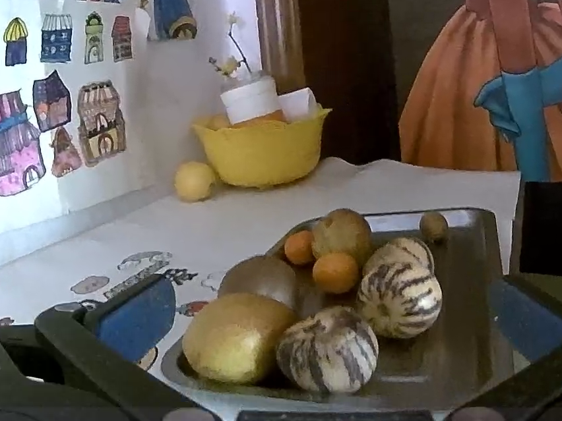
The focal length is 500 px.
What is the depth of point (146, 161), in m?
0.669
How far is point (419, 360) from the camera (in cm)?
27.7
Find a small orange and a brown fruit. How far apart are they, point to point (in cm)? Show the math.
Small orange: at (337, 272), depth ≈ 36.9 cm
Brown fruit: at (341, 230), depth ≈ 40.2 cm
Gap in the image plane ≈ 2.8 cm
Depth gap = 40.2 - 36.9 = 3.3 cm
Distance = sqrt(gap in the image plane^2 + depth gap^2) = sqrt(2.8^2 + 3.3^2) = 4.3 cm
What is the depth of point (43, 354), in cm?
7.0
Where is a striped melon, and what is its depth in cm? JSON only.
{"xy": [330, 352], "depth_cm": 23.2}
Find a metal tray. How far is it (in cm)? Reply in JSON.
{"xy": [462, 356], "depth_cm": 27.3}
